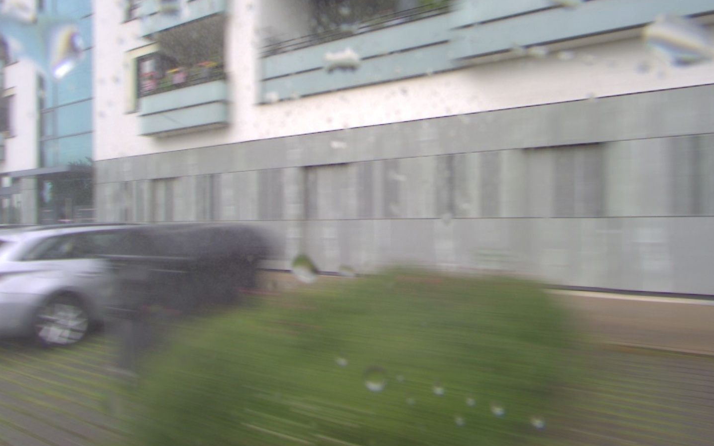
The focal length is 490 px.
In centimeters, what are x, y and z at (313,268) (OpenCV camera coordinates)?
(-104, 105, 1185)

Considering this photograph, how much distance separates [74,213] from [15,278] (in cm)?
1344

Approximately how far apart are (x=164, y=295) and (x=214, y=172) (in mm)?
10054

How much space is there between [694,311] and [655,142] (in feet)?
8.78

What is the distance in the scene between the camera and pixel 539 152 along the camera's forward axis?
9.15m

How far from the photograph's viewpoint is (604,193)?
8607mm

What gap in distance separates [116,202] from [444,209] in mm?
11192

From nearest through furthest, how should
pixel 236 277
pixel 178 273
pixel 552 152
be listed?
pixel 178 273, pixel 236 277, pixel 552 152

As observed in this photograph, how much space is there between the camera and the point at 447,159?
993 cm

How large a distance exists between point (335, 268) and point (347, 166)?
2301 millimetres

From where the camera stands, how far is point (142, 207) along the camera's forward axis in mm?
15101

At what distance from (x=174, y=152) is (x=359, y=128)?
6.39m

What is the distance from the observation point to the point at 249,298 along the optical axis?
4.25m

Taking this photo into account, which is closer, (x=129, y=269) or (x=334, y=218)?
(x=129, y=269)

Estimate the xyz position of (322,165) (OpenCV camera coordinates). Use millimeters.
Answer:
(-802, -1316, 11520)

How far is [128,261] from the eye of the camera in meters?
3.91

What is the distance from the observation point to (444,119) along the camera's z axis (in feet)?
32.6

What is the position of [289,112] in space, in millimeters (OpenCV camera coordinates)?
(-1666, -2623, 12039)

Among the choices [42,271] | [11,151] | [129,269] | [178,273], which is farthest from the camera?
[11,151]

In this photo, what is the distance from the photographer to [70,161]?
17.6 metres

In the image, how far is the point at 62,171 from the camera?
16.0 meters

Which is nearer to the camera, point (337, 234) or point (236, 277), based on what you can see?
point (236, 277)

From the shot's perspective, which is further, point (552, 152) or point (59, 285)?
point (552, 152)
